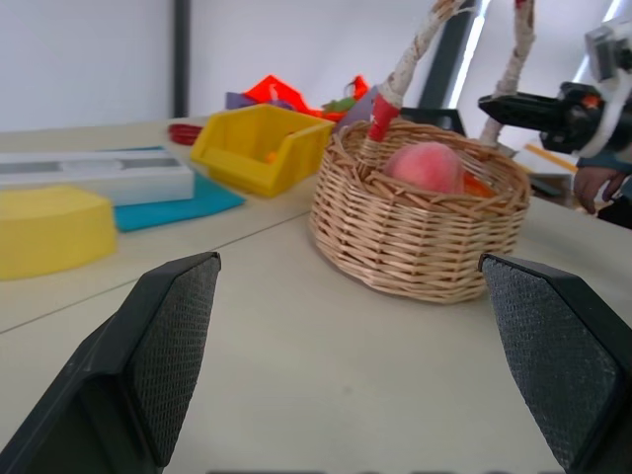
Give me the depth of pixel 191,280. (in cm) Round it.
8 cm
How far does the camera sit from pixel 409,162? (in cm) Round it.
34 cm
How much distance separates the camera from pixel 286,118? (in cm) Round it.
59 cm
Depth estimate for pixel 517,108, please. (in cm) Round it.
37 cm
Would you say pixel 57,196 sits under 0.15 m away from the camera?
no
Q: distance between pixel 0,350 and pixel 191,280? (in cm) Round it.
22 cm
